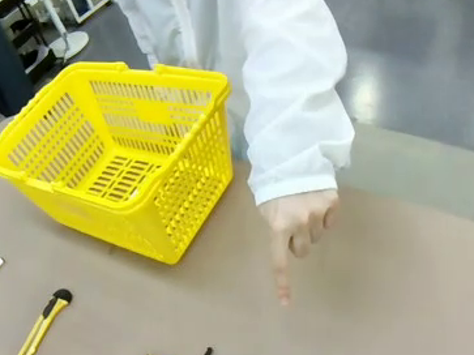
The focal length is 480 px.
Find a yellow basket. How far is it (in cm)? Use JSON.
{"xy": [118, 150], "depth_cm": 88.7}
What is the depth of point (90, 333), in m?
0.683
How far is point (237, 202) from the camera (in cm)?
74.2
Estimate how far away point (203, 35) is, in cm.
69.0
